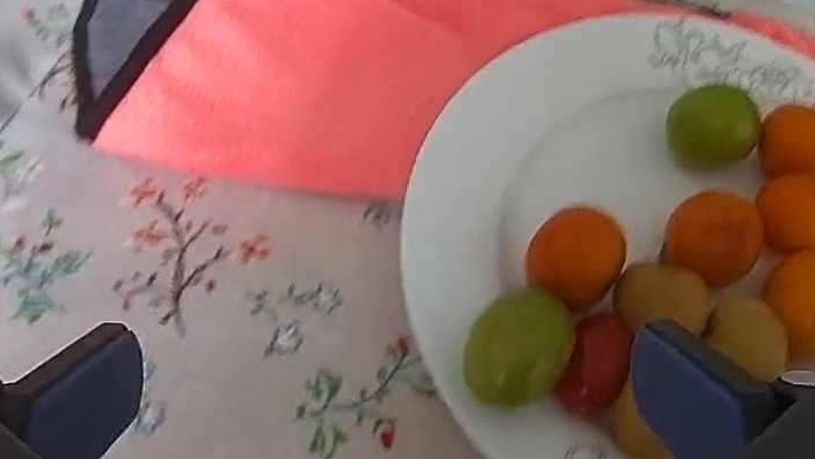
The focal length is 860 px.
To drag the white plate at (558, 123) toward the middle of the image, which side of it do you hold, left or right?
left
Measuring x from the photo's centre, increasing to the left, is the white plate at (558, 123)'s horizontal error negative or positive?
negative
